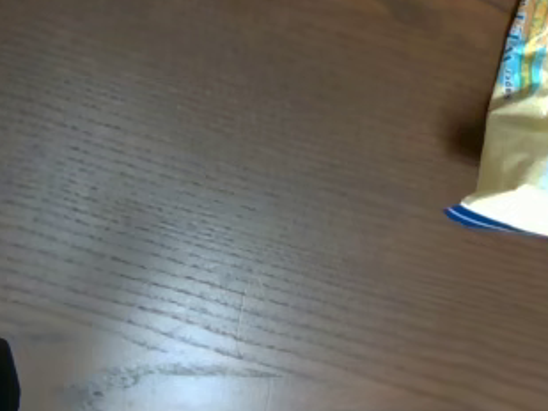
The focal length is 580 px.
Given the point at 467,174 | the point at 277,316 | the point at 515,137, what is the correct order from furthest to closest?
the point at 277,316 > the point at 467,174 > the point at 515,137

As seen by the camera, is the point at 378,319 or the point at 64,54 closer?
the point at 64,54

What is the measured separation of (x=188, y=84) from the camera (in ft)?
0.799

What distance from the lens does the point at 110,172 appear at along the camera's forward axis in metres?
0.256

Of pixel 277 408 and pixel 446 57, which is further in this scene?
pixel 277 408

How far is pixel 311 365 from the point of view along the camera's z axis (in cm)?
29.9

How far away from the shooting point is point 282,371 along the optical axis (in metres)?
0.299

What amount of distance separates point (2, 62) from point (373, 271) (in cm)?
18.9

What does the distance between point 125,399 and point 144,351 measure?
3.0 cm

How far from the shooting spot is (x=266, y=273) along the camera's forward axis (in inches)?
10.95

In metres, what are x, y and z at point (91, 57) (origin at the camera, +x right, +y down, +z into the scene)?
(-0.075, -0.061, 0.238)

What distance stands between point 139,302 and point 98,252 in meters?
0.031

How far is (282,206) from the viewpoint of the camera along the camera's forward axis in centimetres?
26.6

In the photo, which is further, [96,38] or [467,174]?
[467,174]

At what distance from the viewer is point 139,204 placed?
26.2cm

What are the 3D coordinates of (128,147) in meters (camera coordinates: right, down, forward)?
(-0.063, -0.025, 0.252)

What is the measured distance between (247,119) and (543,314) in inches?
7.23

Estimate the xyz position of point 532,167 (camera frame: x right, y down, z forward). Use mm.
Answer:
(99, -15, 216)

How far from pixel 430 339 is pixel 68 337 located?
17.9cm

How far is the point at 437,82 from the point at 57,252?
0.188 m

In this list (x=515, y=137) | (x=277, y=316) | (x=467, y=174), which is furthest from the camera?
(x=277, y=316)

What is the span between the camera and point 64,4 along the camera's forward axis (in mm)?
229

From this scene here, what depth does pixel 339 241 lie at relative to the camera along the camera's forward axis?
0.900 feet
